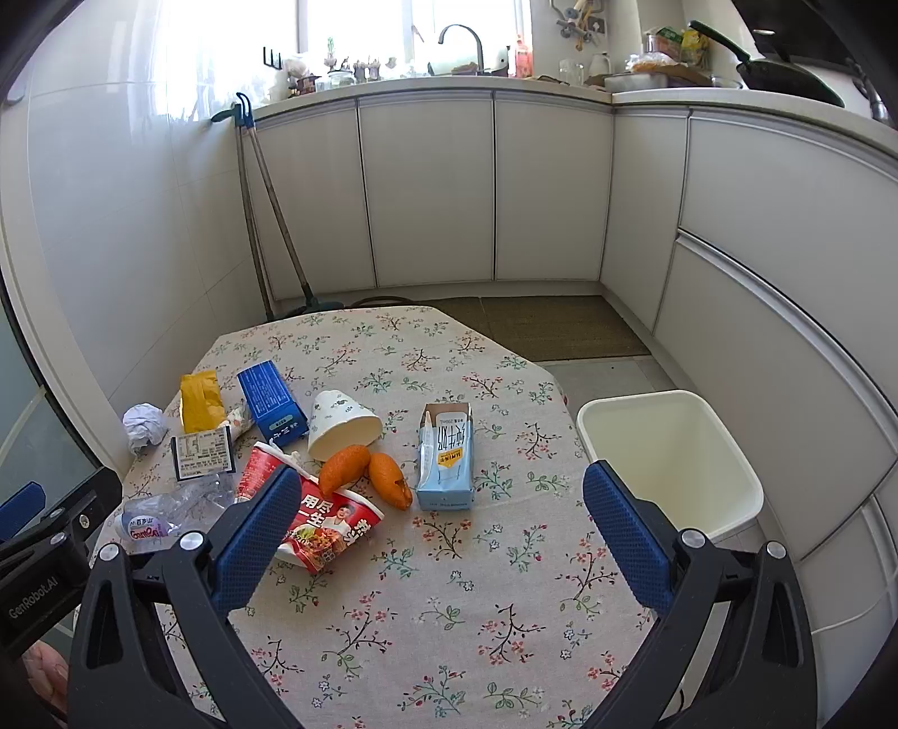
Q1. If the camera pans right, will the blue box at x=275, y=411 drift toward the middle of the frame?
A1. no

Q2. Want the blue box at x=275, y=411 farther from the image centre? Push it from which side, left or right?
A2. right

